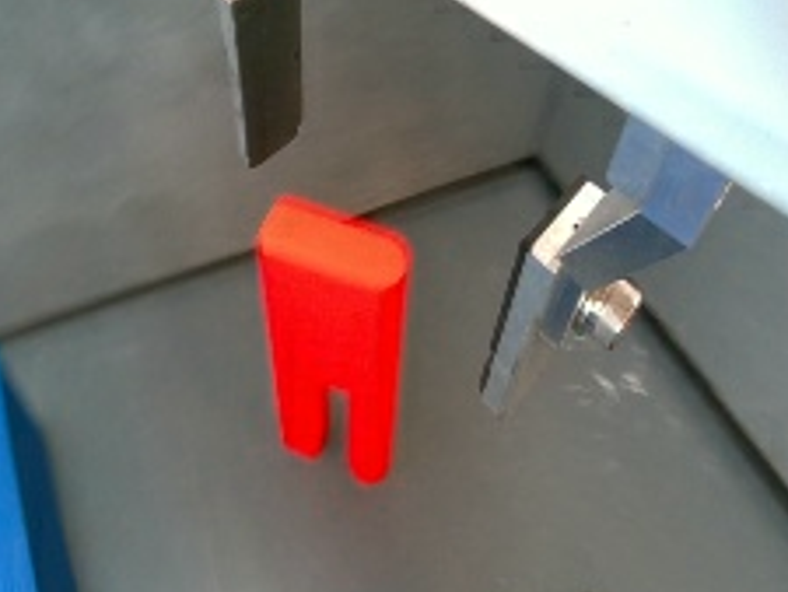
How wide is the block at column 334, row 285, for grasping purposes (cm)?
5.0 cm
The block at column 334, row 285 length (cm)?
9.7 cm
